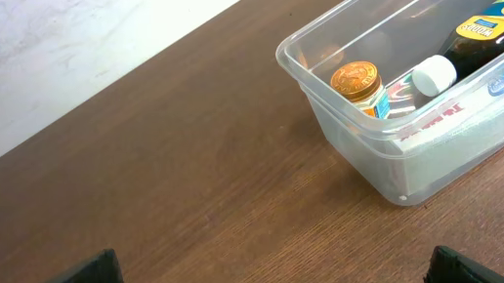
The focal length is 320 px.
left/right shift for the white cap located at <434, 72> - 12.9 cm to the right
fingertips to the white cap located at <434, 72> along approach axis - 19.2 cm
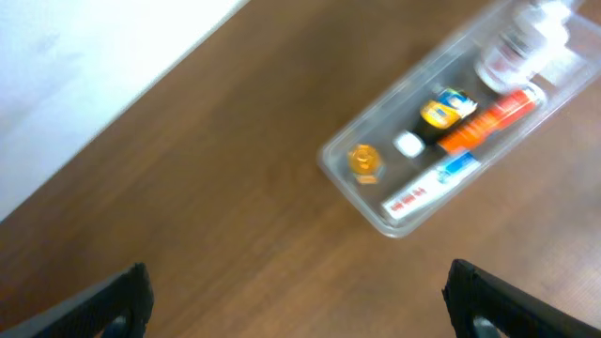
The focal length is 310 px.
left/right shift for the white bottle - 26.2 cm to the right
fingertips to the white cap located at <409, 145> along approach axis - 30.7 cm
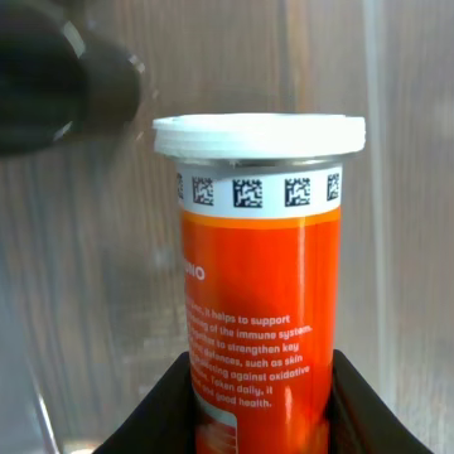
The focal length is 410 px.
left/right shift for the white cap - 0.4 cm to the left
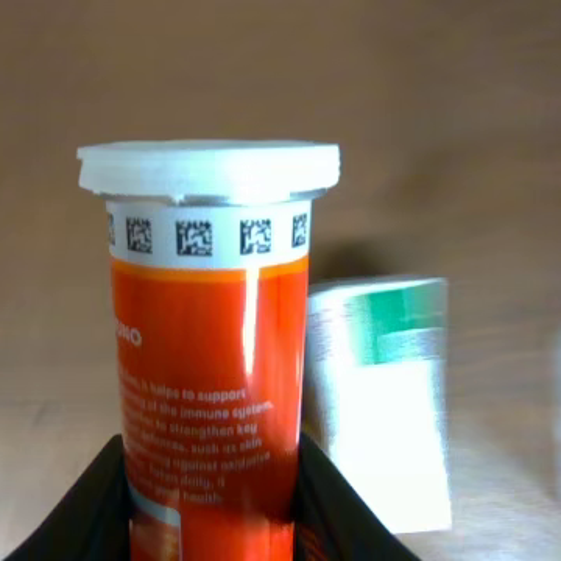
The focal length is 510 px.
left/right shift for the white cap - 0.3 cm to the right
